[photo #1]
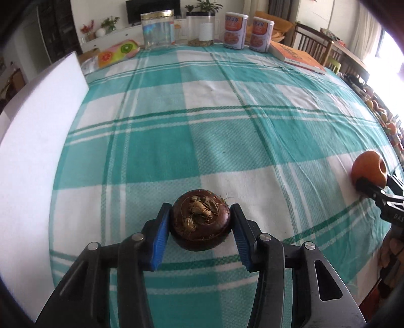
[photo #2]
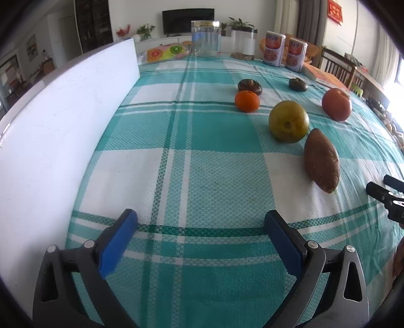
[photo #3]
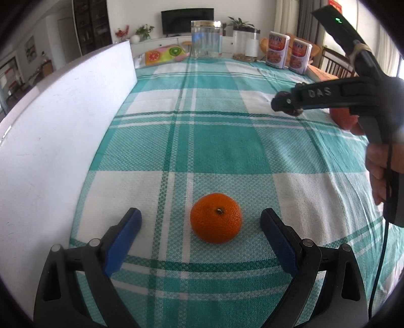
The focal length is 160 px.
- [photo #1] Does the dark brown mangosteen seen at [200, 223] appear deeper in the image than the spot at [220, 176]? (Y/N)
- N.
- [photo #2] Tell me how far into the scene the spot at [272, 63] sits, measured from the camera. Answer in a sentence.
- It's 374 mm away.
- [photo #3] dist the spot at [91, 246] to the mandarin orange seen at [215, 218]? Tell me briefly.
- Around 75 mm.
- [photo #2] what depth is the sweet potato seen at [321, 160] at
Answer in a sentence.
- That's 108 mm.
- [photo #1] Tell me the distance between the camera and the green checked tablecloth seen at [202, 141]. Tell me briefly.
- Somewhere near 168 mm.
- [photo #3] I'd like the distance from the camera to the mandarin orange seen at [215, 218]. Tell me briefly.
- 89 mm.
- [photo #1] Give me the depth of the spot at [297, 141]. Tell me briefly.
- Looks like 175 mm.
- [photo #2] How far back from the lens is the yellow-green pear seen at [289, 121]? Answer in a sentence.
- The yellow-green pear seen at [289, 121] sits about 137 mm away.
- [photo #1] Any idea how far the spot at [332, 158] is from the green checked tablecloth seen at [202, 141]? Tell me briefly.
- Around 187 mm.
